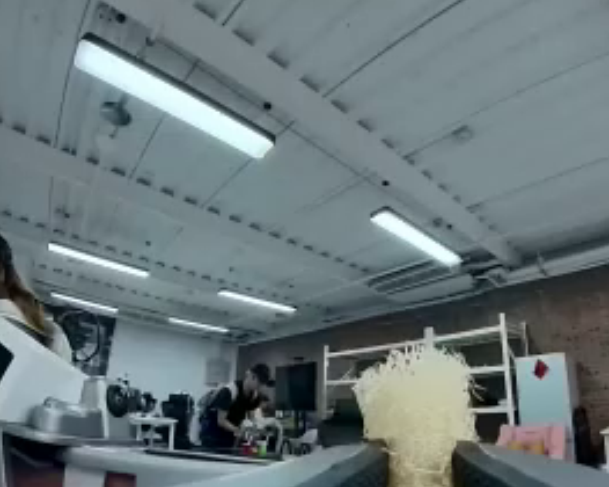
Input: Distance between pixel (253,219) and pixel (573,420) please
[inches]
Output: Roughly 151.5 inches
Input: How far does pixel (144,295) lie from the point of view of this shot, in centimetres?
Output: Roughly 541.8 centimetres
